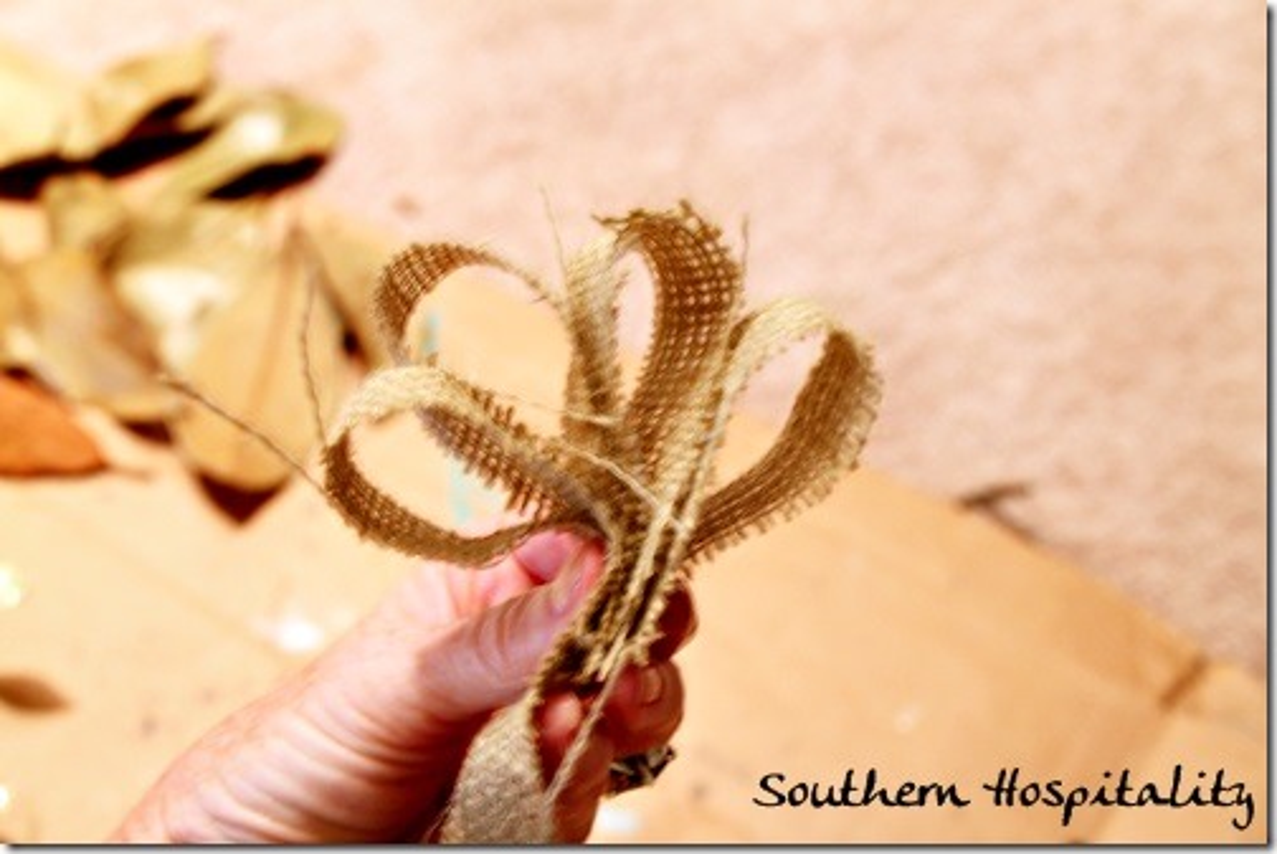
Query: I'm about to grab the dried leaf at x=264, y=376. How wide is it? Give it in mm.
Result: 64 millimeters
Query: Say how far the burlap loop at x=609, y=465 is from the dried leaf at x=264, y=376. Give it in mm.
Result: 449 millimeters
Query: Of the two, the burlap loop at x=609, y=465 and the dried leaf at x=264, y=376, which one is farther back?
Result: The dried leaf
